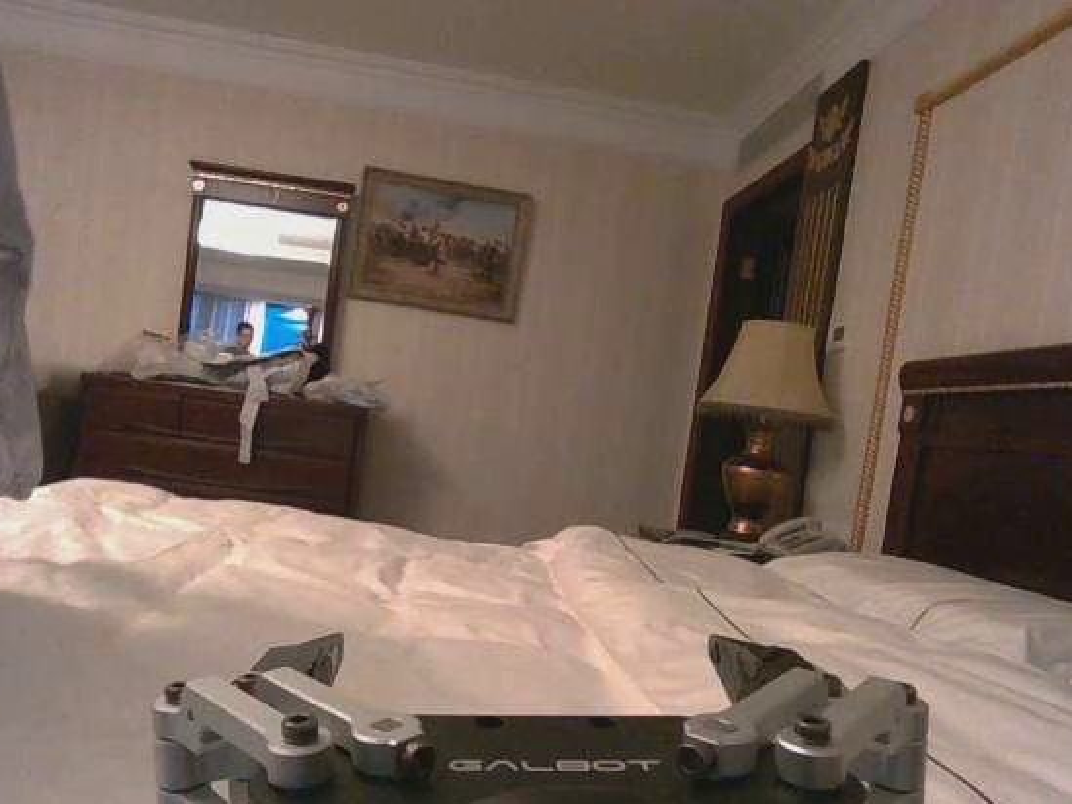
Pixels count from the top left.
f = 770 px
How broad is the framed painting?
Approx. 2.7 feet.

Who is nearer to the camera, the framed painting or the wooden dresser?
The wooden dresser.

